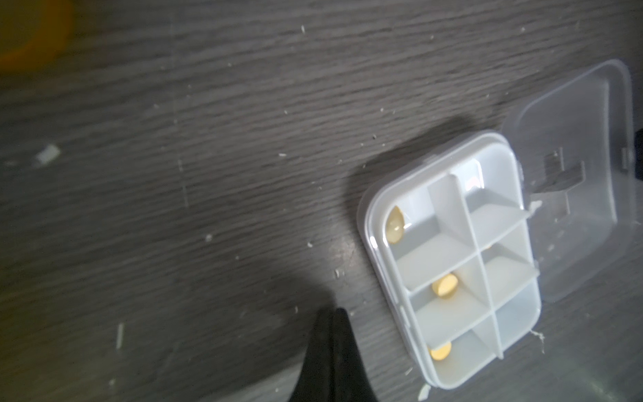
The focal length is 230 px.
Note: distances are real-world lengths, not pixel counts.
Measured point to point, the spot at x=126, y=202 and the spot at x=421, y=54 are 11.1 cm apart.
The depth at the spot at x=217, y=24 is 6.8 cm.
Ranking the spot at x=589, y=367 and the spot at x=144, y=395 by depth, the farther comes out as the spot at x=589, y=367.
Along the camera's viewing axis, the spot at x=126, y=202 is 7.1 cm out.
